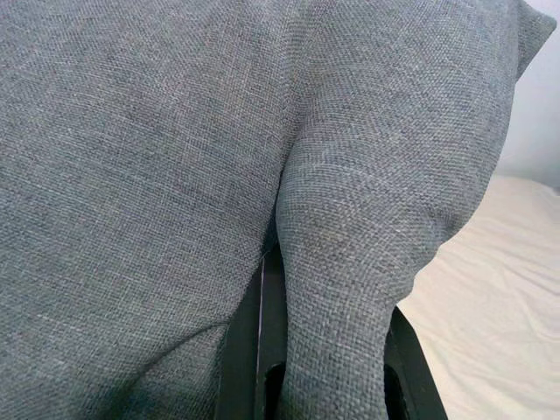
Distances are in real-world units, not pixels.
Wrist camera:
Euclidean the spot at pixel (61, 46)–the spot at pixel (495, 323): 61.5 cm
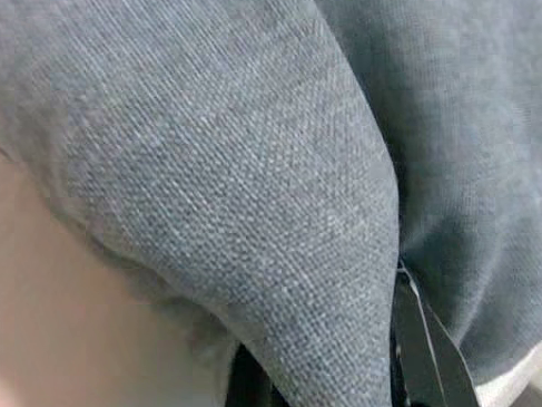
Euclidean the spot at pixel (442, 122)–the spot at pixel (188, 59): 4.5 cm
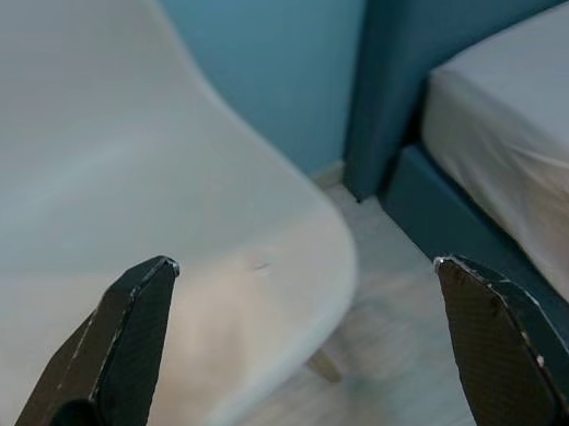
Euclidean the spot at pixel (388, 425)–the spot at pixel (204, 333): 50.8 cm
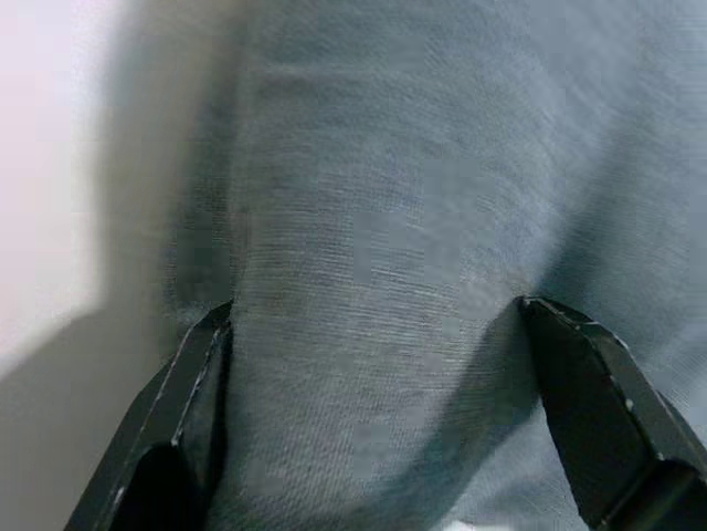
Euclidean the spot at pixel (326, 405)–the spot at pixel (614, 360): 5.1 cm
